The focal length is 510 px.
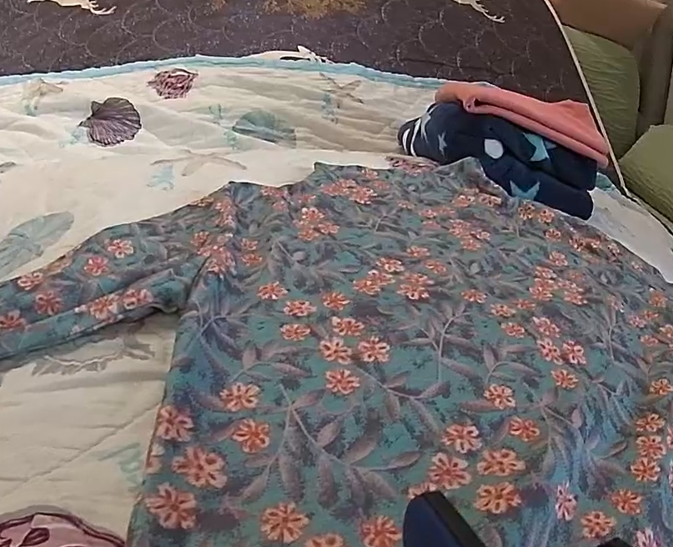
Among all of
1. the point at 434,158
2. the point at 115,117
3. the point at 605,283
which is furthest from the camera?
the point at 115,117

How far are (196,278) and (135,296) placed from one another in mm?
38

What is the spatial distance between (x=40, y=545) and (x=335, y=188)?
1.276 ft

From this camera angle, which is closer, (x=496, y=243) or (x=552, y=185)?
(x=496, y=243)

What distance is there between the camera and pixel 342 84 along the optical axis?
0.92 m

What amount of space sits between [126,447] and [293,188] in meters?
0.30

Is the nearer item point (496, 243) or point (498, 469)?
point (498, 469)

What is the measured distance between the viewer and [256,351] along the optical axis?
0.26m

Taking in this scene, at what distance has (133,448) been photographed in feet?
0.64

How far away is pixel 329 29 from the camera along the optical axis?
1049mm

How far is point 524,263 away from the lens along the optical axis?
1.277 feet

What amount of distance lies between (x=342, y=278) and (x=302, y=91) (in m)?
0.65

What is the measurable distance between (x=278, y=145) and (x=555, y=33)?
962 millimetres

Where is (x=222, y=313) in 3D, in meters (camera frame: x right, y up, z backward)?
(-0.062, -0.021, -0.273)

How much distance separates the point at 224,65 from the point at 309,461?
85.0 cm

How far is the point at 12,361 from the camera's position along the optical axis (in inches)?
9.41

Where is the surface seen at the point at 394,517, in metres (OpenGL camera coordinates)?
(0.027, -0.091, -0.181)

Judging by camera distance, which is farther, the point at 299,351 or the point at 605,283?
the point at 605,283

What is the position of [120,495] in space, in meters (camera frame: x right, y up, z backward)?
(-0.082, -0.087, -0.173)

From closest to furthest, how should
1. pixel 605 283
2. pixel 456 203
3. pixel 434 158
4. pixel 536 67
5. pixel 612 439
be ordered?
pixel 612 439 → pixel 605 283 → pixel 456 203 → pixel 434 158 → pixel 536 67

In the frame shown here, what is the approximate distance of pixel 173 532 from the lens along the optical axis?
0.16 m

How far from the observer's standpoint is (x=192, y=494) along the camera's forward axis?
0.17 m

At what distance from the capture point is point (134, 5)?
38.81 inches
